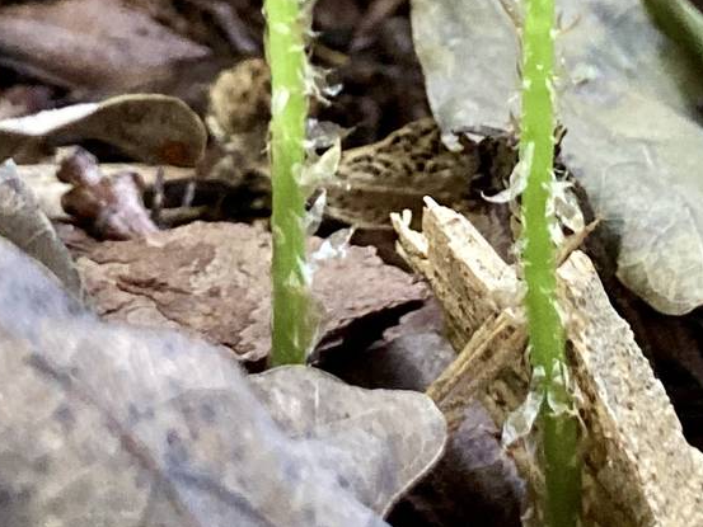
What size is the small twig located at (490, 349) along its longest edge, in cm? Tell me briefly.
Around 2.1 cm long.
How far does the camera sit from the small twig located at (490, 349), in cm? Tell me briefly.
Its depth is about 21.0 cm.
